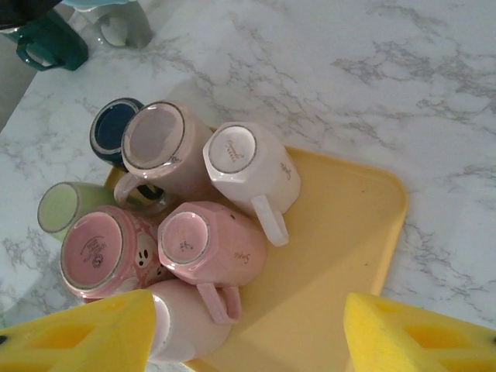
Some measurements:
Excluding the object nearer the right edge of the view, which one remains, the navy mug at <111, 122> or the white mug at <250, 167>?
=> the navy mug
To make space for a caption beside the navy mug at <111, 122>, away from the white mug at <250, 167>, should the image be padded on the left or right edge?
=> left
Want the yellow tray at <345, 220> closer to the image centre? Push it from which side, right or left?
=> right
